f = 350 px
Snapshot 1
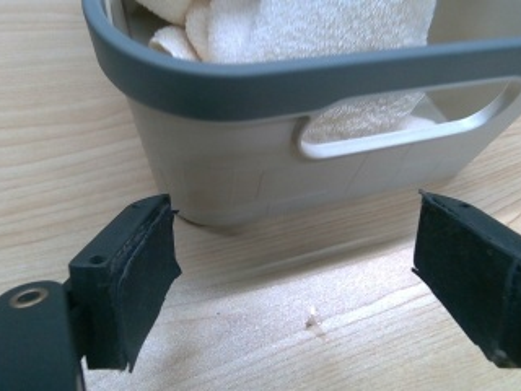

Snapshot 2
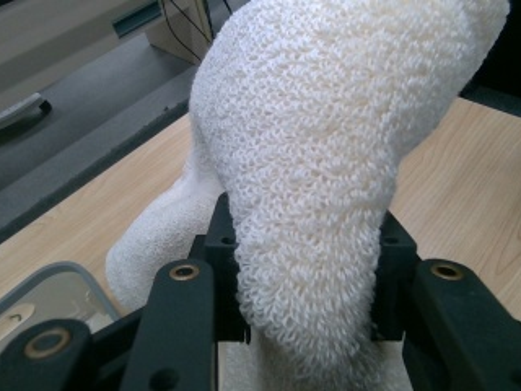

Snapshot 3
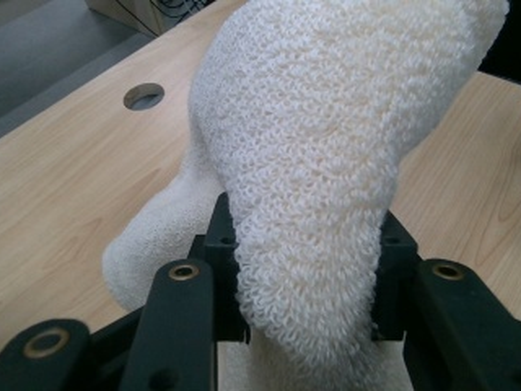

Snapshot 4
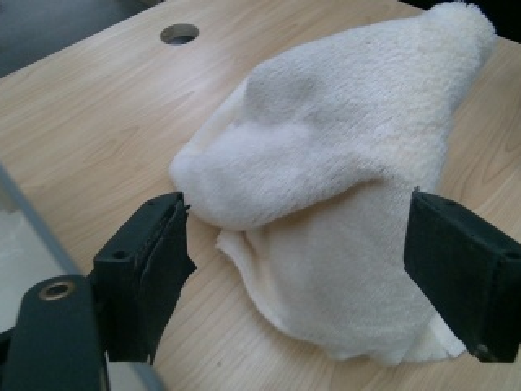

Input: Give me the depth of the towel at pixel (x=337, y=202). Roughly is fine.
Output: roughly 18 centimeters
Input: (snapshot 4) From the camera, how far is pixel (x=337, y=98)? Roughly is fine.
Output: roughly 18 centimeters
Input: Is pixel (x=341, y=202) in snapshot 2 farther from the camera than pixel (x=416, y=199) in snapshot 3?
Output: no
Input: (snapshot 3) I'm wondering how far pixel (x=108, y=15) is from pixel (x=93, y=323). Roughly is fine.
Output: roughly 181 centimeters
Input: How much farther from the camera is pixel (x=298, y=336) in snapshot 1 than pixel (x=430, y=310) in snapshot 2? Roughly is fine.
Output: 8 centimeters
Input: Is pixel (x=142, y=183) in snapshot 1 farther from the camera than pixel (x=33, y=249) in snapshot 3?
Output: no
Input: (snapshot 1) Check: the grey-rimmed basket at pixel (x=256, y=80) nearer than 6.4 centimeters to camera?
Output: no
